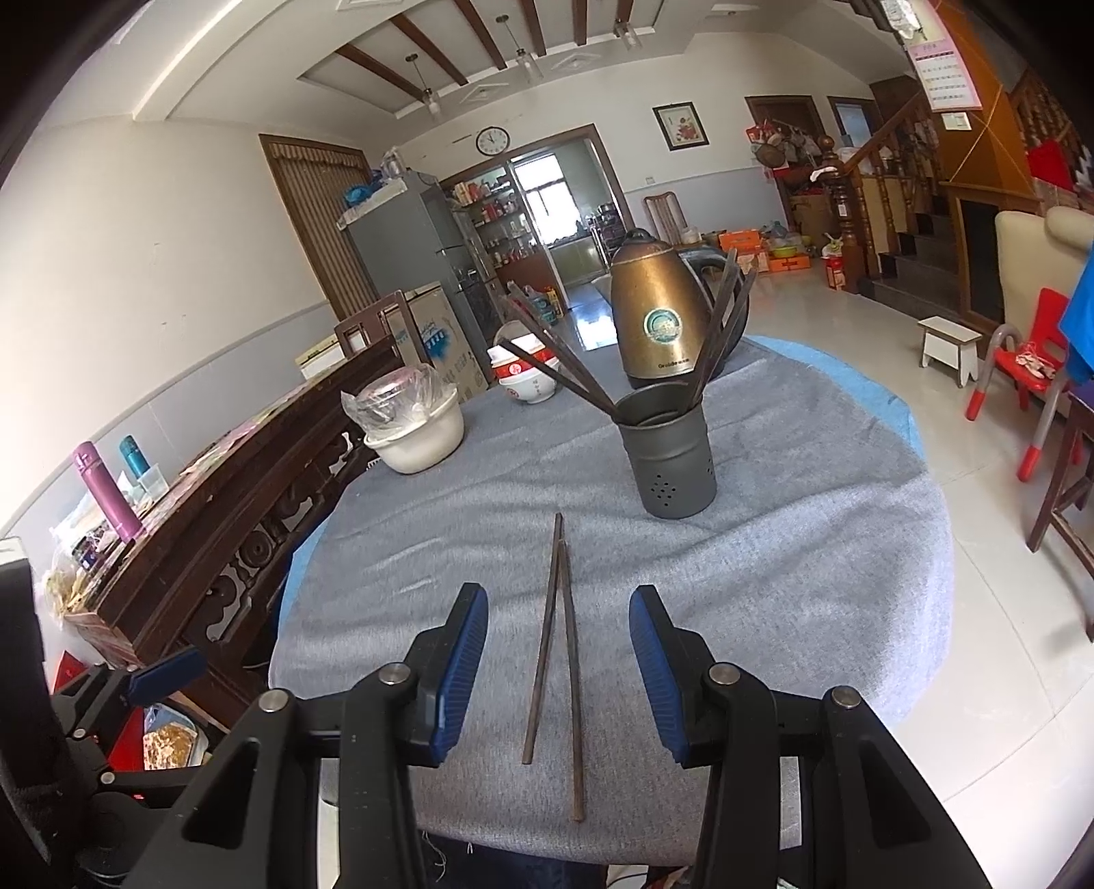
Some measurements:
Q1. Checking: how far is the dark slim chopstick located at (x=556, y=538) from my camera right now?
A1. 15.6 in.

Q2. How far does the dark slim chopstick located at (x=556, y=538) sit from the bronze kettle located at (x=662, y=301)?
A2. 13.7 in.

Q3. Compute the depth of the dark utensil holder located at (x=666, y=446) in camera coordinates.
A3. 12.8 in.

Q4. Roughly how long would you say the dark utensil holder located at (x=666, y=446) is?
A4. 4.9 in.

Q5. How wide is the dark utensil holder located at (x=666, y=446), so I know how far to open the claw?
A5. 2.8 in.

